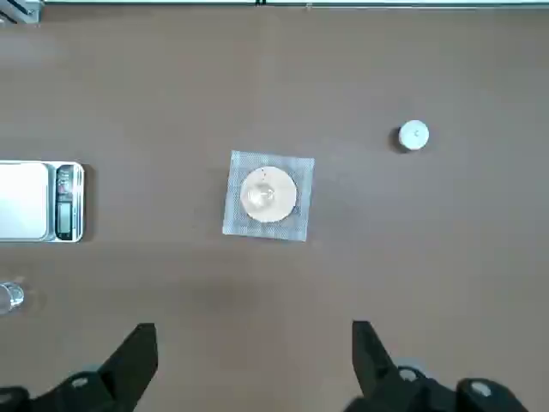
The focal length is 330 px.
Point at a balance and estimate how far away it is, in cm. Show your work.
Position in the image: (40, 192)
Endpoints: (42, 161), (42, 241)
Apparent span = 241 − 161 = 80 px
Physical span ≈ 14.4 cm
Depth = focal length × physical span ÷ apparent span = 330 × 14.4 ÷ 80 = 59.4 cm
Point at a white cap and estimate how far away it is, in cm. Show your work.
Position in the image: (414, 132)
Endpoints: (399, 135), (428, 135)
Apparent span = 428 − 399 = 29 px
Physical span ≈ 5.1 cm
Depth = focal length × physical span ÷ apparent span = 330 × 5.1 ÷ 29 = 58.0 cm
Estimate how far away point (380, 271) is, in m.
0.62
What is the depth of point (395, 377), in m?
0.10
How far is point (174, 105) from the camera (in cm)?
62.5
